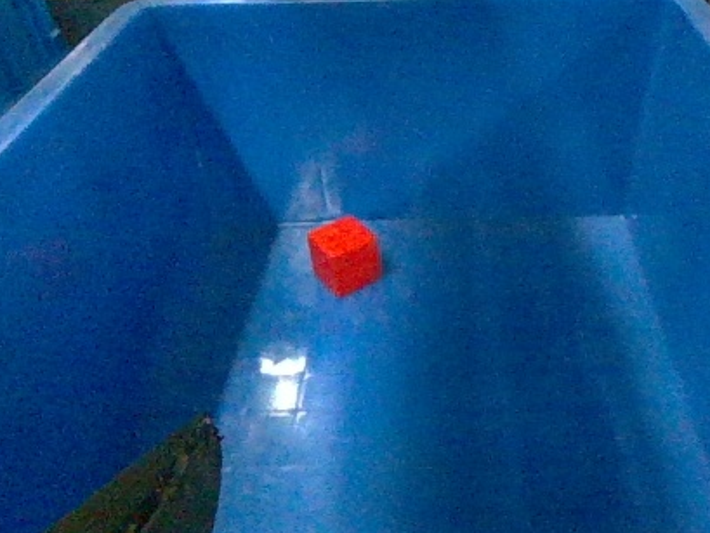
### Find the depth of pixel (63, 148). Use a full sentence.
The distance from the camera to pixel (63, 148) comes out to 360 mm.

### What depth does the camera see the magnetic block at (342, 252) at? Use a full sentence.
Relative to the camera, the magnetic block at (342, 252) sits at a depth of 458 mm.

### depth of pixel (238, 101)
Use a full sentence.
Looking through the camera, pixel (238, 101) is about 499 mm away.

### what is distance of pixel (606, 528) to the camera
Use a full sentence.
The distance from the camera to pixel (606, 528) is 319 mm.

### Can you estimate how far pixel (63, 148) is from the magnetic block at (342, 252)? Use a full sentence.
The Euclidean distance from the magnetic block at (342, 252) to pixel (63, 148) measures 173 mm.

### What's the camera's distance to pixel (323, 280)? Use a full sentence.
The photo places pixel (323, 280) at a depth of 485 mm.

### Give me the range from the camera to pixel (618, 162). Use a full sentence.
The z-distance from the camera to pixel (618, 162) is 485 mm.

